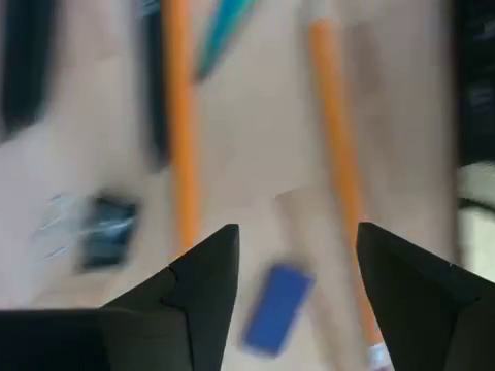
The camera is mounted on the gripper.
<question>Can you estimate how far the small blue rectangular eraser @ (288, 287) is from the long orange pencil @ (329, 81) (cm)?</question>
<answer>10 centimetres</answer>
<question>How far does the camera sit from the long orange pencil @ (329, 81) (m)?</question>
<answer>0.15 metres</answer>
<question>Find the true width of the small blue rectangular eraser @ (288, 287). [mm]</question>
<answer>19 millimetres</answer>
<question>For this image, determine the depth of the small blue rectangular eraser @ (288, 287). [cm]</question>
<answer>16 centimetres</answer>
